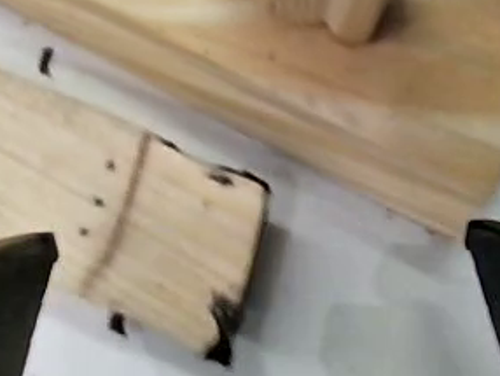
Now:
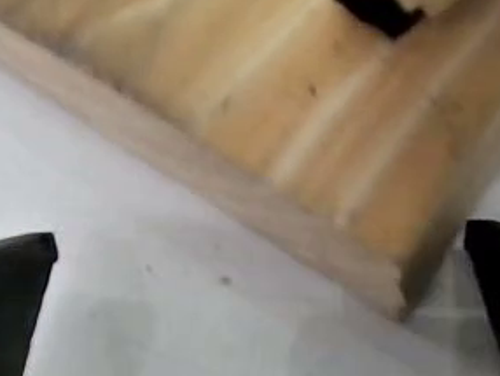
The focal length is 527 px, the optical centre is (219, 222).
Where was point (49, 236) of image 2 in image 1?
on the gripper
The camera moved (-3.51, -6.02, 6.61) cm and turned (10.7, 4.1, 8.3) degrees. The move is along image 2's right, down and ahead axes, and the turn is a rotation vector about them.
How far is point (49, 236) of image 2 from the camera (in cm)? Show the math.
In image 1: it moves with the camera, so can't triangulate
Depth by eye ≈ 9.1 cm
